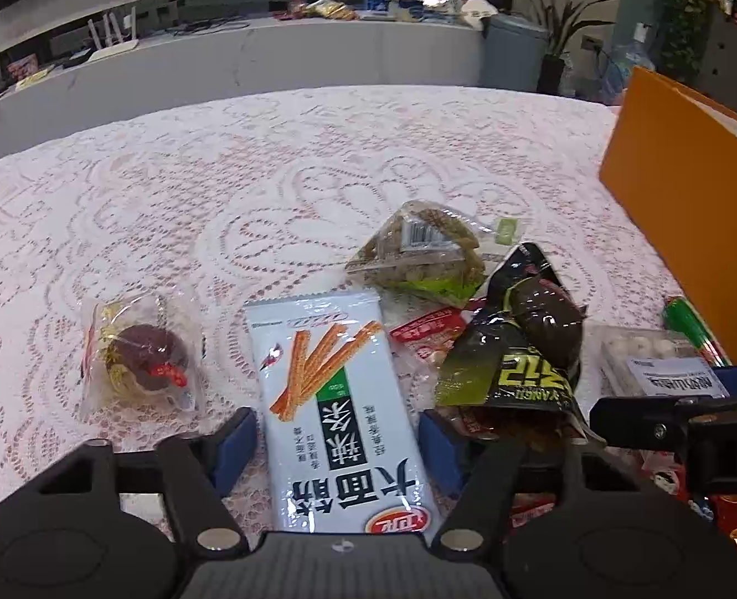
pixel x=259, y=226 z-depth - 25 centimetres
pixel x=321, y=446 z-depth - 15 centimetres
pixel x=351, y=306 z-depth - 19 centimetres
pixel x=187, y=344 z-depth - 17 centimetres
pixel x=303, y=3 z-depth - 143 centimetres
pixel x=388, y=77 z-depth - 154 centimetres
depth of pixel x=202, y=60 - 127 centimetres
real distance pixel x=259, y=226 to pixel x=187, y=344 - 10 centimetres
